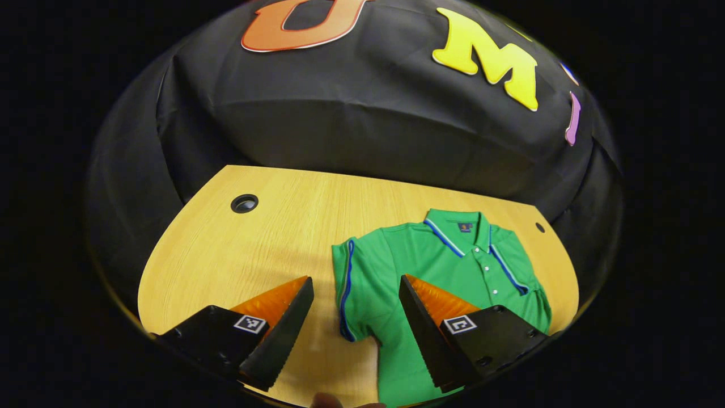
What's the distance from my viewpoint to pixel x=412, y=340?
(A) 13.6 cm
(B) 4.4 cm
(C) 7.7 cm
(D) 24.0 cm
A

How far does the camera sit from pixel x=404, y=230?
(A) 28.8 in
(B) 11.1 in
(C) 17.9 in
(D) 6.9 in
B

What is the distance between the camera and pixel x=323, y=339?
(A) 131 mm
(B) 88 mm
A

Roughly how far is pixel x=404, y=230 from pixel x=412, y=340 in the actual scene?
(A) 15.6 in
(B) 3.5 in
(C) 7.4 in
C

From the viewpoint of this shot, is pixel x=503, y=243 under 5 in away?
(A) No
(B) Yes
A

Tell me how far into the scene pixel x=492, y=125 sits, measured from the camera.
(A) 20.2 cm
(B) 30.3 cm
B

